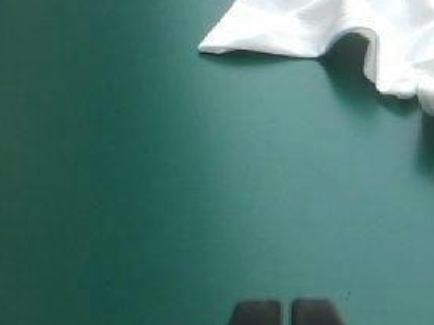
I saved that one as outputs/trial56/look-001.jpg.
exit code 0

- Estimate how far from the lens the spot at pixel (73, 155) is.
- 423 millimetres
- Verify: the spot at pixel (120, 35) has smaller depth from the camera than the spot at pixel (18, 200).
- no
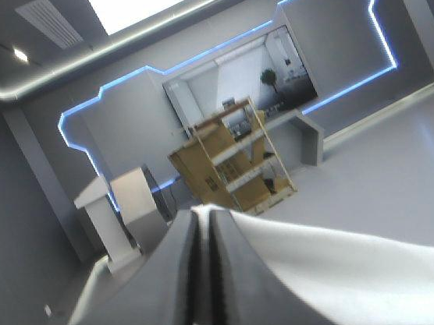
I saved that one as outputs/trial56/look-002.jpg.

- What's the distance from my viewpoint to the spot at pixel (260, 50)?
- 5518 millimetres
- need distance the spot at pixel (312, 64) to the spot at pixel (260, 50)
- 769 millimetres
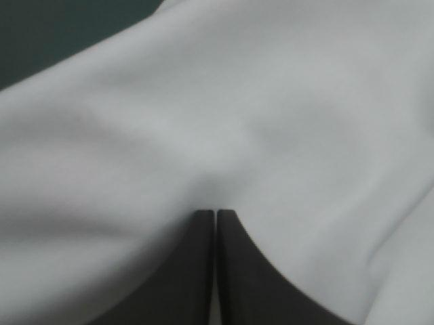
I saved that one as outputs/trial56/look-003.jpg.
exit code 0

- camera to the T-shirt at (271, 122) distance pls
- 136 millimetres
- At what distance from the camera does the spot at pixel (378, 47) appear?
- 156 millimetres
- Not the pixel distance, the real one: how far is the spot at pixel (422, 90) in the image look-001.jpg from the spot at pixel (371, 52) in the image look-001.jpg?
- 62 millimetres
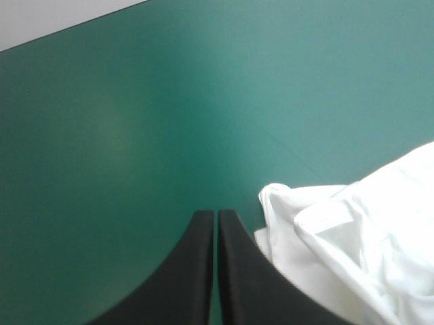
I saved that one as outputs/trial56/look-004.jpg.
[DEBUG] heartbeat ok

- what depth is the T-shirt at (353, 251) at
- 337 millimetres
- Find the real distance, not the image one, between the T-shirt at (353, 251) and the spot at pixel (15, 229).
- 391 millimetres
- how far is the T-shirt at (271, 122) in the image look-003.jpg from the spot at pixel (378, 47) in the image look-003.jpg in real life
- 66 millimetres
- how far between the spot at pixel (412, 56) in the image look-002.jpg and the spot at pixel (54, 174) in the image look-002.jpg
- 5624 millimetres
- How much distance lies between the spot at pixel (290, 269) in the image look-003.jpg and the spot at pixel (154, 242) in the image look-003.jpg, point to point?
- 56 millimetres
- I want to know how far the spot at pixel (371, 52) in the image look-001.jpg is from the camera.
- 443 millimetres
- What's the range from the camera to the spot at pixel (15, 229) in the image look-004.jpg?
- 416 millimetres
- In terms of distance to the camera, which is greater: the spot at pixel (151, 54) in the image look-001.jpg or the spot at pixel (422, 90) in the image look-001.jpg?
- the spot at pixel (151, 54) in the image look-001.jpg
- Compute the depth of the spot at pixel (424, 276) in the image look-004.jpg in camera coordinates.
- 320 millimetres
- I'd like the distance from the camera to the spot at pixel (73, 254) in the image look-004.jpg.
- 393 millimetres
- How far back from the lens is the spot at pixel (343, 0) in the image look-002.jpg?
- 5594 millimetres
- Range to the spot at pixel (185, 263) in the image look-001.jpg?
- 355 millimetres
